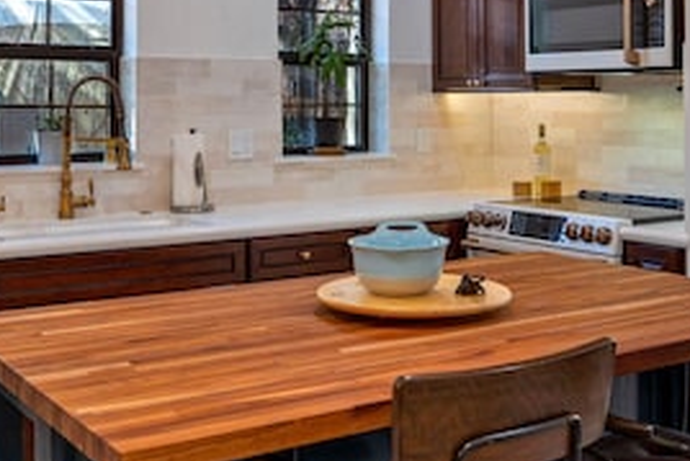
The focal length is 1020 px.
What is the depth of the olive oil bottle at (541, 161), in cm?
468.8
